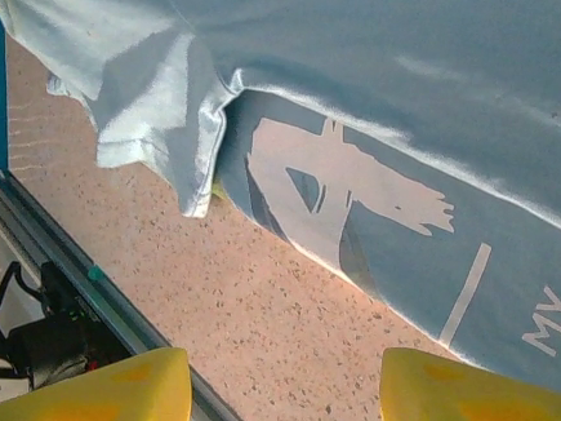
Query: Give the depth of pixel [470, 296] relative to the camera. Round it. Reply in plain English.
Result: It's 8 inches away.
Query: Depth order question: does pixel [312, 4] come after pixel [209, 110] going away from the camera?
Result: No.
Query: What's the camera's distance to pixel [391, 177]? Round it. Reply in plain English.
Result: 9 inches from the camera.
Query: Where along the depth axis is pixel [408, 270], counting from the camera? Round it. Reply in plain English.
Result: That's 9 inches.
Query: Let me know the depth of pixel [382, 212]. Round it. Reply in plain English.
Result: Close to 9 inches.
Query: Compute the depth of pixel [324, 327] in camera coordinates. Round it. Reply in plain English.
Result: 11 inches, roughly.
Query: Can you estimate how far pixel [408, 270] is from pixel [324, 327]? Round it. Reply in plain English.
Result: Somewhere around 3 inches.
